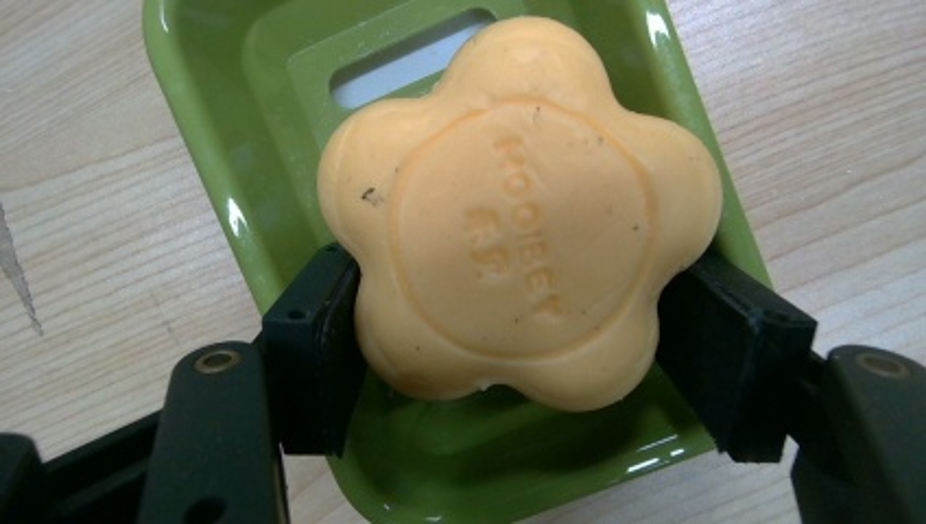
in the photo, does the green dish located at (477, 459) have to go down or up to get to the yellow flower-shaped soap?
up
width of the yellow flower-shaped soap more than 5 in? Reply YES or NO.
NO
Is the yellow flower-shaped soap supposed to come closer to the camera or go farther from the camera to get to the green dish located at (477, 459)?
farther
